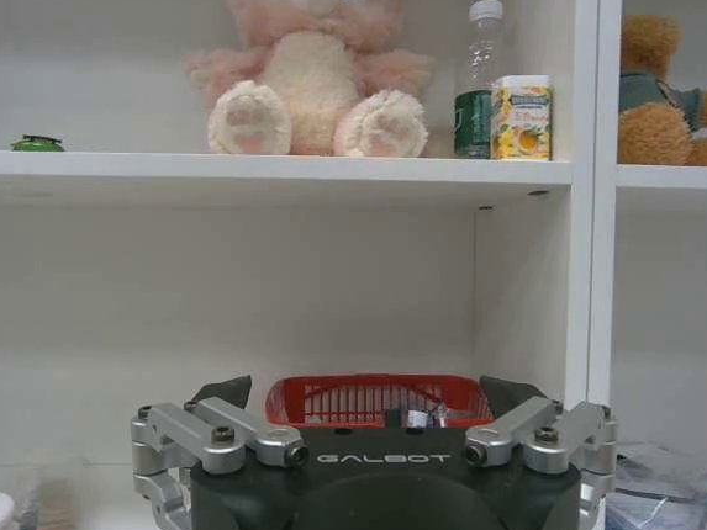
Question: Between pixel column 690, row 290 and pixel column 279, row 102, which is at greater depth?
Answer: Pixel column 690, row 290

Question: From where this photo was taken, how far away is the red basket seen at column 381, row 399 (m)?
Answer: Approx. 0.612 m

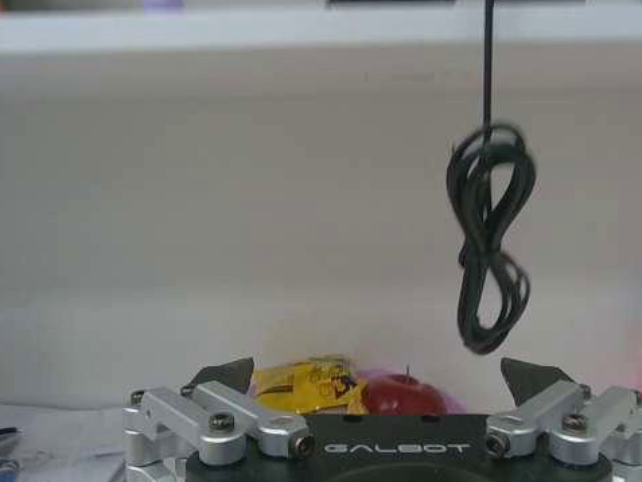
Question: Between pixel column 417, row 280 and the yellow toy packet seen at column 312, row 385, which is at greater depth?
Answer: Pixel column 417, row 280

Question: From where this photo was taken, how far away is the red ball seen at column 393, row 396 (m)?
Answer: Approx. 0.420 m

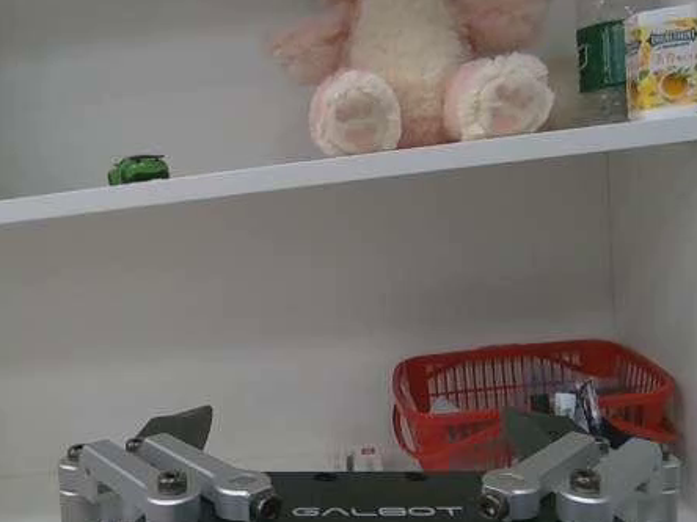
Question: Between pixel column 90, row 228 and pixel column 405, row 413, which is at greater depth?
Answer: Pixel column 90, row 228

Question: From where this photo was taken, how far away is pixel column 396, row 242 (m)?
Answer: Approx. 0.703 m

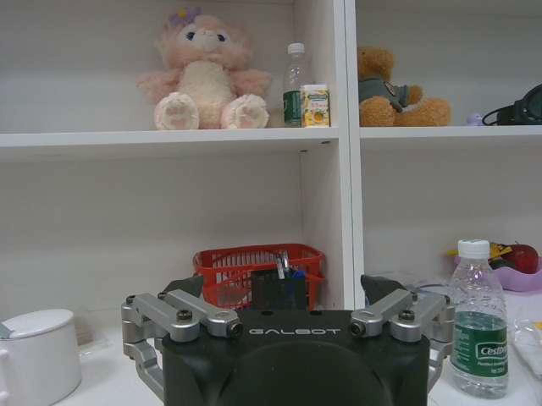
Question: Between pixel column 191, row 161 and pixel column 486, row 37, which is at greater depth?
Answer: Pixel column 486, row 37

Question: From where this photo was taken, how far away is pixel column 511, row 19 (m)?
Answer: Approx. 0.866 m

